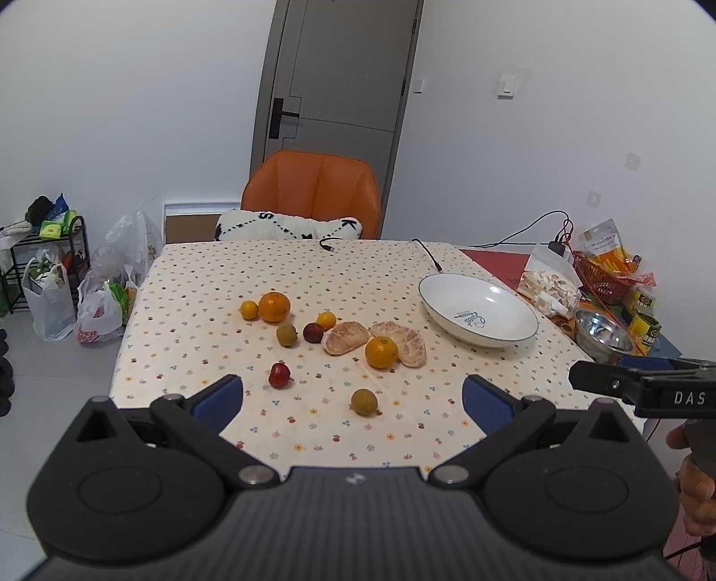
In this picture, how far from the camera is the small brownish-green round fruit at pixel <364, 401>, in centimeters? About 32 cm
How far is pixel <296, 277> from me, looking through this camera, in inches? About 22 in
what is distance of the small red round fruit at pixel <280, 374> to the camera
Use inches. About 13 in
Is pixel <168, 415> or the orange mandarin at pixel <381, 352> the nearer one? Pixel <168, 415>
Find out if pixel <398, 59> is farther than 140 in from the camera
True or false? False
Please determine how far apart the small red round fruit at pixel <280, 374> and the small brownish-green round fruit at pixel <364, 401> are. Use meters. About 0.09 m
